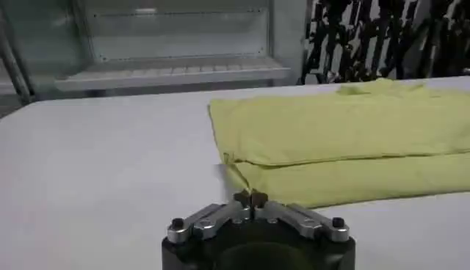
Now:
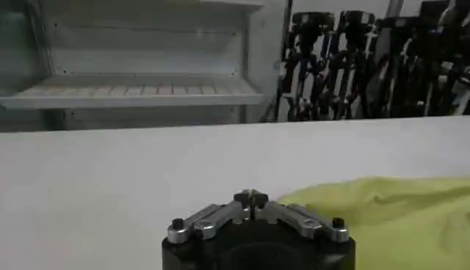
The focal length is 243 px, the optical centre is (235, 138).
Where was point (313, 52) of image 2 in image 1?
[342, 22]
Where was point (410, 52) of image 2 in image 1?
[457, 16]
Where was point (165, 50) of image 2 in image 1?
[193, 32]
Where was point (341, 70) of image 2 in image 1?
[374, 39]
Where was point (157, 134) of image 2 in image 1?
[187, 98]
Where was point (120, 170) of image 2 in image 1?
[156, 123]
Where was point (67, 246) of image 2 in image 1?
[118, 169]
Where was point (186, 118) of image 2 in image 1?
hidden
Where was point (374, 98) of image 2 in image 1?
[412, 71]
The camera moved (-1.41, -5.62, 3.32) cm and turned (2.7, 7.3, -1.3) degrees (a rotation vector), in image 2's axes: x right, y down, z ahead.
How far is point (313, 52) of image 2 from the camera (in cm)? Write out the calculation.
Same point in image 1: (342, 22)
Lens distortion: small
Corrected for the turn = (342, 22) rotated by (-2.7, -7.3, 1.3) degrees = (307, 43)
Parallax in y = 43 - 52 = -9 px, too small to triangulate
Estimated depth ≈ 106.8 cm
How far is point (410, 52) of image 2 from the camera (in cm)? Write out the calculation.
Same point in image 1: (457, 16)
Lens distortion: small
Corrected for the turn = (457, 16) rotated by (-2.7, -7.3, 1.3) degrees = (404, 45)
Parallax in y = 45 - 52 = -7 px, too small to triangulate
Estimated depth ≈ 125.1 cm
